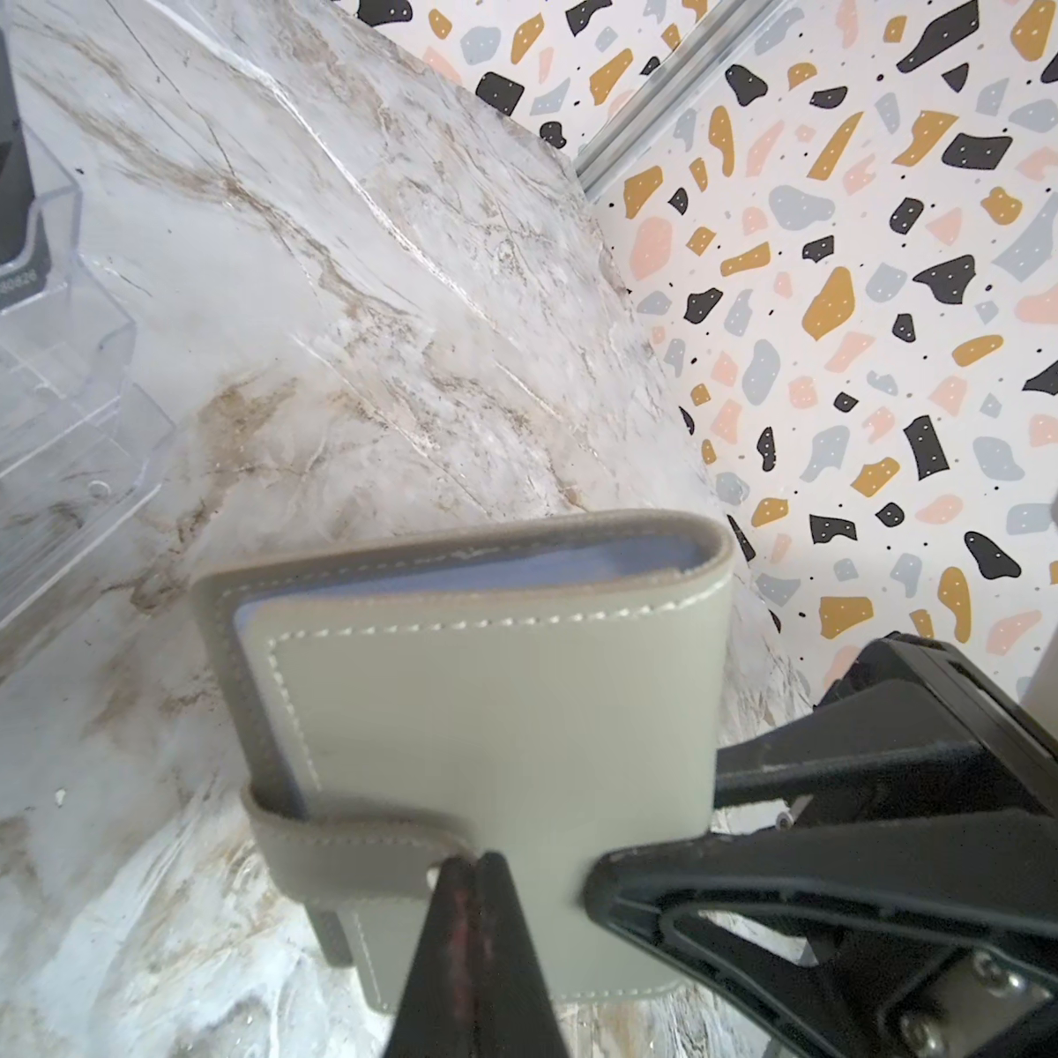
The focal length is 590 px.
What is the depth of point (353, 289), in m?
0.331
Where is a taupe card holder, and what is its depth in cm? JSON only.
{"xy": [473, 689], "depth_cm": 8.5}
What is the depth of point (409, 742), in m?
0.089
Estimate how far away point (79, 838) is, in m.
0.166
